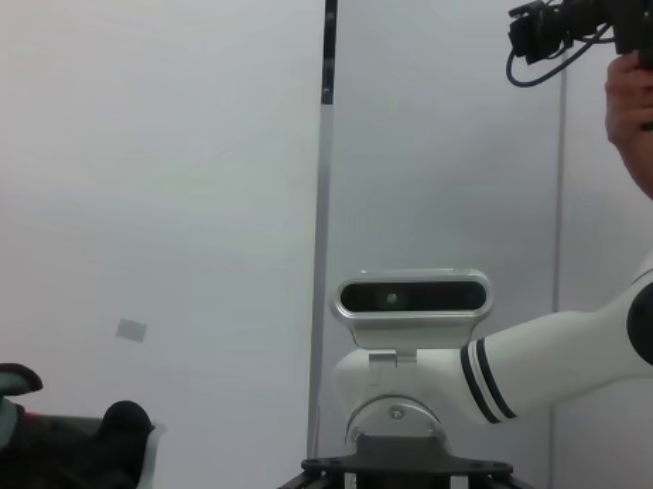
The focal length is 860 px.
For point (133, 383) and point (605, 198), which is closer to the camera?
point (133, 383)

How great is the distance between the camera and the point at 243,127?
0.93 meters

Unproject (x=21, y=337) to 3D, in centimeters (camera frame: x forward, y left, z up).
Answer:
(88.4, 31.8, -9.7)

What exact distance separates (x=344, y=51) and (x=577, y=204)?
0.47m

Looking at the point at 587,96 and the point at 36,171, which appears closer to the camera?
the point at 36,171

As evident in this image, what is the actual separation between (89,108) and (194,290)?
0.22m

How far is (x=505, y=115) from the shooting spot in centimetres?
148.3

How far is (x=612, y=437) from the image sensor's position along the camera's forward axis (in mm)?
1463

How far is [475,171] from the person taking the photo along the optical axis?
147.8 centimetres

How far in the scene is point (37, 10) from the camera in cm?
88.4

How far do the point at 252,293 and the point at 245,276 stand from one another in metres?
0.02

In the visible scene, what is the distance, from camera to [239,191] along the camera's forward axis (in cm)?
93.3

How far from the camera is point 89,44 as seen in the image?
0.90 m

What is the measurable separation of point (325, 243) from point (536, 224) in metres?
0.35

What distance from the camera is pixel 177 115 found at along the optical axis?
917 mm

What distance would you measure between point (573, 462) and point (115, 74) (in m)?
1.00

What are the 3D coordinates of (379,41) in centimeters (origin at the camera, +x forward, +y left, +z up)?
(149.7, -9.0, 34.8)

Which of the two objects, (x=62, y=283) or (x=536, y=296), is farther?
(x=536, y=296)

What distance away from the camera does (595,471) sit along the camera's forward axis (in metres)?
1.46

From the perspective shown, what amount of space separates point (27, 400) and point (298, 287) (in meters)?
0.31

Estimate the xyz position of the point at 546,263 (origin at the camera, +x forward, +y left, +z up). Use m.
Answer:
(1.473, -0.366, -0.032)
